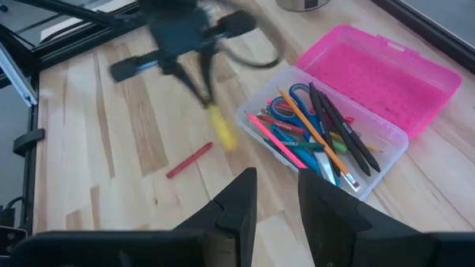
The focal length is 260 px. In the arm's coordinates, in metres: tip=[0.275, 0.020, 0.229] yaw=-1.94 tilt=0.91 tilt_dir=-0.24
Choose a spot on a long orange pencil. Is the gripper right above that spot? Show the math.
Long orange pencil: pixel (356, 186)
Spot straight below the gripper: (295, 250)
Offset right in the picture ≈ 0.084 m
Offset up in the picture ≈ 0.074 m
Picture right, in the arm's axes = (cos(yaw), sin(yaw)) = (cos(-1.94), sin(-1.94)) = (-0.361, -0.933)
Picture up, in the arm's axes = (-sin(yaw), cos(yaw)) = (0.933, -0.361)
Move = offset right × picture right + offset up × picture up = 0.084 × (-0.361, -0.933) + 0.074 × (0.933, -0.361) = (0.039, -0.105) m
Target = tip + move = (0.275, 0.020) + (0.039, -0.105) = (0.314, -0.085) m
Distance to move = √(0.039² + (-0.105)²) = 0.112 m
Lined up (within 0.02 m)? 0.112 ≥ 0.02, so no
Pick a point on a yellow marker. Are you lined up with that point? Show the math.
Yellow marker: pixel (226, 136)
Spot straight below the gripper: (295, 250)
Offset right in the picture ≈ -0.098 m
Offset up in the picture ≈ 0.173 m
Picture right, in the arm's axes = (cos(yaw), sin(yaw)) = (cos(-1.94), sin(-1.94)) = (-0.361, -0.933)
Picture up, in the arm's axes = (-sin(yaw), cos(yaw)) = (0.933, -0.361)
Move = offset right × picture right + offset up × picture up = -0.098 × (-0.361, -0.933) + 0.173 × (0.933, -0.361) = (0.197, 0.029) m
Target = tip + move = (0.275, 0.020) + (0.197, 0.029) = (0.472, 0.049) m
Distance to move = √(0.197² + 0.029²) = 0.199 m
Lined up (within 0.02 m)? 0.199 ≥ 0.02, so no
